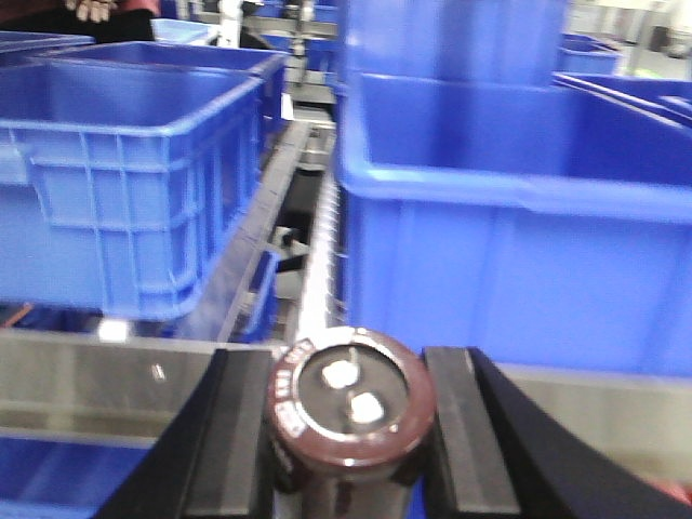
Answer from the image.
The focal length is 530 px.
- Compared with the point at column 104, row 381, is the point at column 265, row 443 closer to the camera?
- yes
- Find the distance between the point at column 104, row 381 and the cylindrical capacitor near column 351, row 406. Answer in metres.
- 0.373 m
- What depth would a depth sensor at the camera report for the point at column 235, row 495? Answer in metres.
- 0.074 m
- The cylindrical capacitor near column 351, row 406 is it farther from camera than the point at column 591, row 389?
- no
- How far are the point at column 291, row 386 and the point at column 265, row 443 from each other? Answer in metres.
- 0.010 m
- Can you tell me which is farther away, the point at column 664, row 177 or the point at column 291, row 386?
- the point at column 664, row 177
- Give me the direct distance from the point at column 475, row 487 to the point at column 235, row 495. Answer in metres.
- 0.034 m
